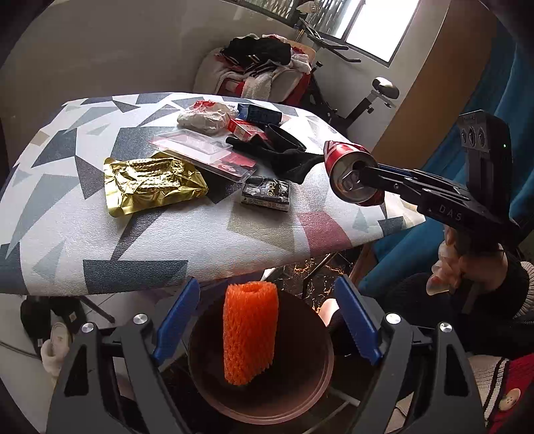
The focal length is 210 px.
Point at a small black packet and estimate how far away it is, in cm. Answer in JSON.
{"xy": [267, 193], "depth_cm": 27.2}
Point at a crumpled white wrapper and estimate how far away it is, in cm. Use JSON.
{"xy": [204, 117], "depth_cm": 35.1}
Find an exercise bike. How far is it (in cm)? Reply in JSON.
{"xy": [367, 103], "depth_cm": 111.8}
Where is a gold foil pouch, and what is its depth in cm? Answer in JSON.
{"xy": [150, 183], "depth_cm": 21.6}
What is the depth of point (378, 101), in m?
1.109
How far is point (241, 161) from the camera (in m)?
0.312
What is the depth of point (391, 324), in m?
0.070
